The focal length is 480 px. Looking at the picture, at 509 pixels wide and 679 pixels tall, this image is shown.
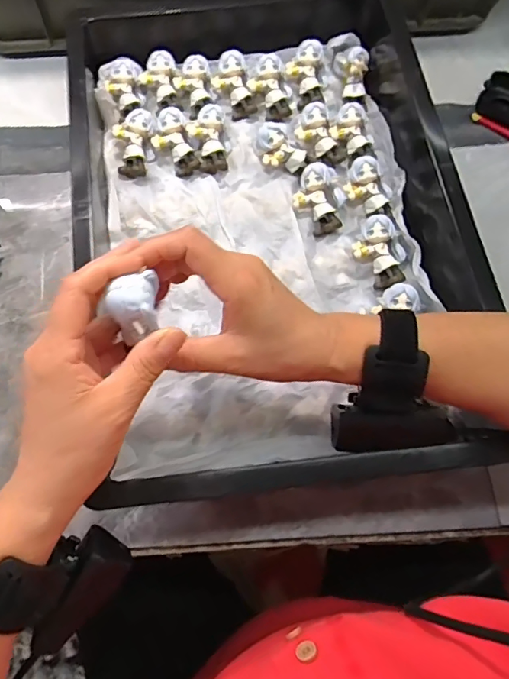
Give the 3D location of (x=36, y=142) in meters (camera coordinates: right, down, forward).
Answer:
(-0.223, -0.201, 0.467)

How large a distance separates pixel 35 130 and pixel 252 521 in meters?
0.427

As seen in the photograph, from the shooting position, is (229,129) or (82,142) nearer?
(82,142)

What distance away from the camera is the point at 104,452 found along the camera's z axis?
0.237 m

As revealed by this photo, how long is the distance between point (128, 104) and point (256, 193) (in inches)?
5.95

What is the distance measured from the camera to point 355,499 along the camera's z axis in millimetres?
390

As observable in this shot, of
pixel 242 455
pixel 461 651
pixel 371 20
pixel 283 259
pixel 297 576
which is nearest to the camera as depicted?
pixel 461 651

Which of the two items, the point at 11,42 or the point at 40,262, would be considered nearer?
the point at 40,262

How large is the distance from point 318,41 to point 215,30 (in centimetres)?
10.4

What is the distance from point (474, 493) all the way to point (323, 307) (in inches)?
7.26

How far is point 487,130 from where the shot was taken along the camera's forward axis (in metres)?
0.489

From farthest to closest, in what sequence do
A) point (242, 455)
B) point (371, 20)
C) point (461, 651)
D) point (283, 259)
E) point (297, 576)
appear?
point (297, 576)
point (371, 20)
point (283, 259)
point (242, 455)
point (461, 651)

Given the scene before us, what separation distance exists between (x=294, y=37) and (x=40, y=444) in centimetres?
46.4

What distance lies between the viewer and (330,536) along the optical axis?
387mm

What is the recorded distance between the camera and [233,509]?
0.381 m

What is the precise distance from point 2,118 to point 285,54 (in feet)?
0.948

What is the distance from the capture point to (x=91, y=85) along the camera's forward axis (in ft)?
1.427

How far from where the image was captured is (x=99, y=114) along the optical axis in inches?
17.43

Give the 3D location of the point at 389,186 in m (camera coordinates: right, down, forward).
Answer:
(0.118, -0.137, 0.446)

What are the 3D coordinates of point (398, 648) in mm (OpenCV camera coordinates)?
(69, 152, 249)

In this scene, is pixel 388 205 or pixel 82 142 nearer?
pixel 82 142

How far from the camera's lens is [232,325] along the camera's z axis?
0.888 feet

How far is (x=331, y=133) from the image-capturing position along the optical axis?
1.491 feet
